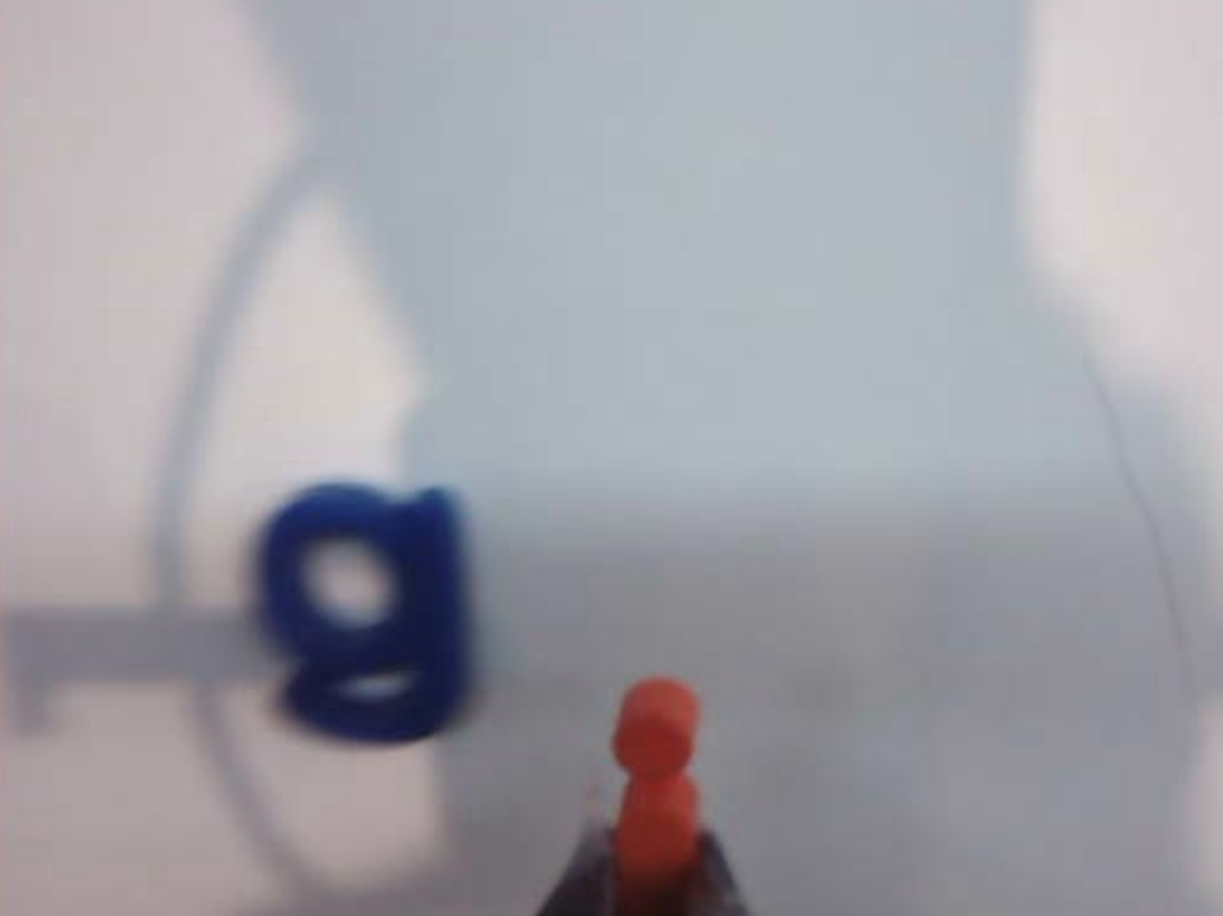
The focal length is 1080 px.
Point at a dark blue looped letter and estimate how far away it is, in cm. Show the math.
Location: (413, 645)
Endpoints: (358, 486), (369, 741)
Size in the image = sqrt((369 - 358)^2 + (741 - 486)^2) = 255 px
Physical size ≈ 3.2 cm
Distance from the camera = focal length * physical size / size in the image = 1080 * 3.2 / 255 = 13.6 cm
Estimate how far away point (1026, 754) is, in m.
0.136
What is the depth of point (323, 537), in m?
0.124
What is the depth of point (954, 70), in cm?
10.9
